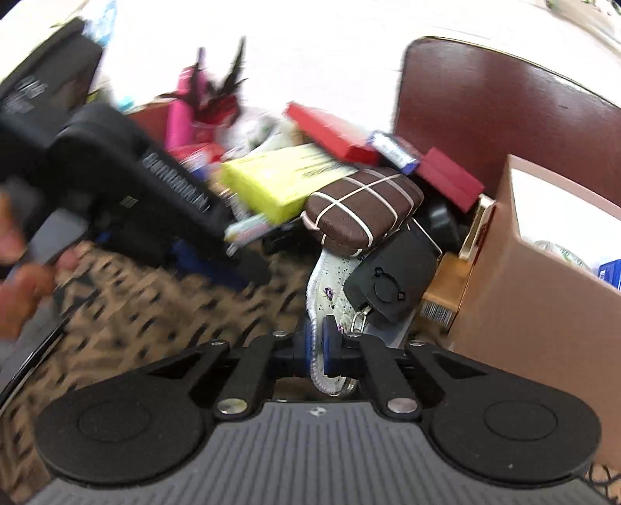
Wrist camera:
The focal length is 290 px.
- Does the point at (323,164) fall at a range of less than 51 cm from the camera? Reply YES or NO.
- YES.
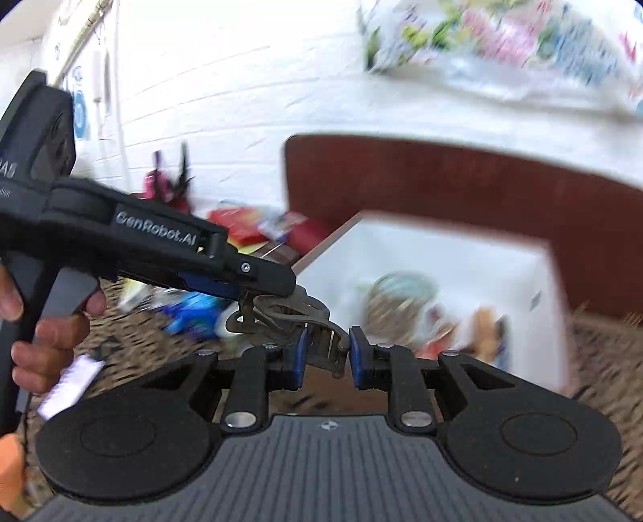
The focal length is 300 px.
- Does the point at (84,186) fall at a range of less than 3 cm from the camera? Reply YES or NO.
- NO.
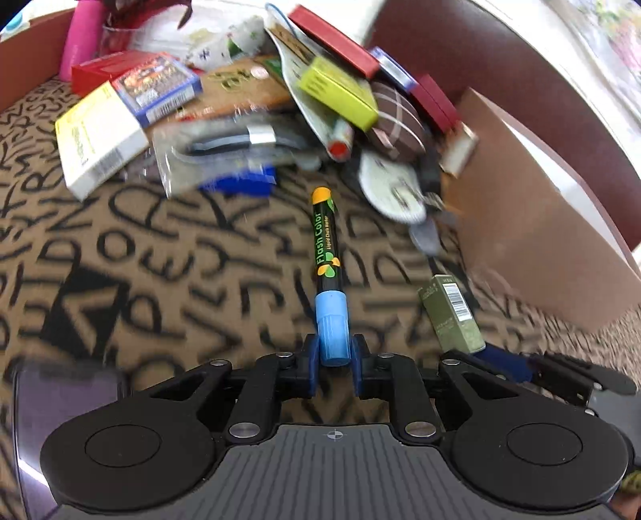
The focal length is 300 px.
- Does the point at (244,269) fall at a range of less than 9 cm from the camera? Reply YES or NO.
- NO.
